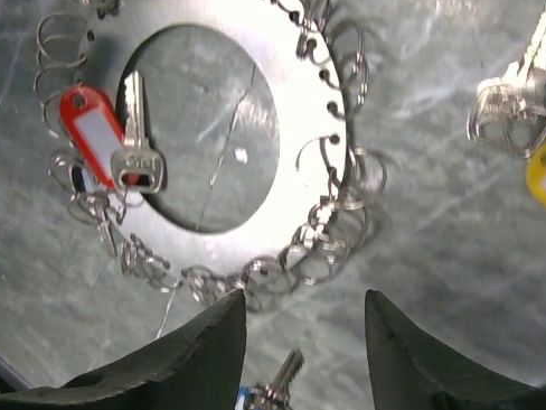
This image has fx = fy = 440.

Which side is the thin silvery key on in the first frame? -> right
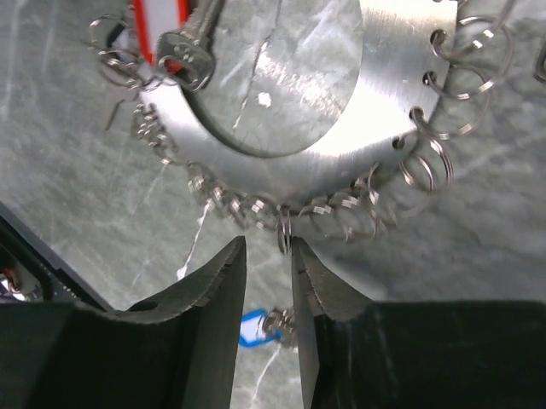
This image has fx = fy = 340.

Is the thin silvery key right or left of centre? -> left
